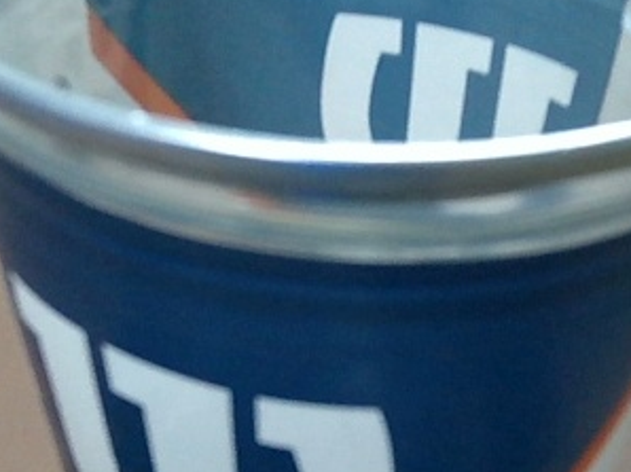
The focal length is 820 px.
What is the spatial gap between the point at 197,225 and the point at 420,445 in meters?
0.03

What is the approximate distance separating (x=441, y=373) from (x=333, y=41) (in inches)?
3.08

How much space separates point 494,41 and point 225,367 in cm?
7.8

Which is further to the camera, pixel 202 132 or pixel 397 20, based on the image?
pixel 397 20

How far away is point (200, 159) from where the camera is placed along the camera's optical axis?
64 millimetres

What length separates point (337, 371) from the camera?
7.1cm

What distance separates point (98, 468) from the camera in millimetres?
88

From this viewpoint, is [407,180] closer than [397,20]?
Yes

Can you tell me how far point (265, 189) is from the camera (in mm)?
64

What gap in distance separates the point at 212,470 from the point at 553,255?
0.127ft

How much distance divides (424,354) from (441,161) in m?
0.02

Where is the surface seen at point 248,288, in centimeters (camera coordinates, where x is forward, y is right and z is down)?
(6.8, -0.5, 0.5)

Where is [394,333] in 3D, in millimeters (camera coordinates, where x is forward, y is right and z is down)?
(69, 7, 8)

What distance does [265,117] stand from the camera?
5.60 inches

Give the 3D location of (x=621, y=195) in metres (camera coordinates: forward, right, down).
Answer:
(0.069, 0.026, -0.003)

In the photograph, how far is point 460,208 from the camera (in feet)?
0.21

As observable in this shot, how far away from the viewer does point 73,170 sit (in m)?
0.07

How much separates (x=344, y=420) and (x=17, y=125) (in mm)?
37

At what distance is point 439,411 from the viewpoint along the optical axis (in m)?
0.07

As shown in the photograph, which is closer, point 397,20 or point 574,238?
point 574,238

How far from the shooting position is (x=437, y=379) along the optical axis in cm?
7.2
